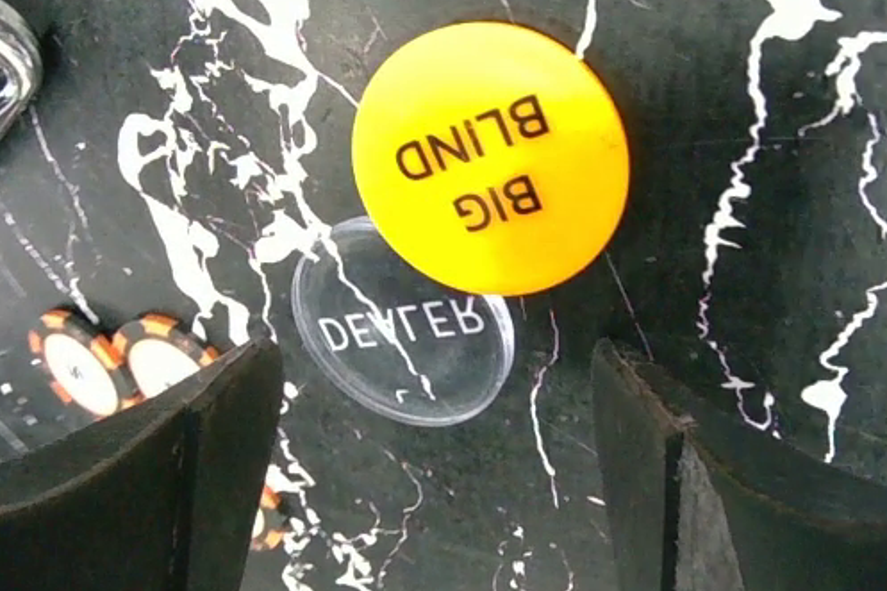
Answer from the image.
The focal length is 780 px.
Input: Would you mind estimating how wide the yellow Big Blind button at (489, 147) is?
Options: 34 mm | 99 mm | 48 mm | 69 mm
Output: 48 mm
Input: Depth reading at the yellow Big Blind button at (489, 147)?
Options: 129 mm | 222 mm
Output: 129 mm
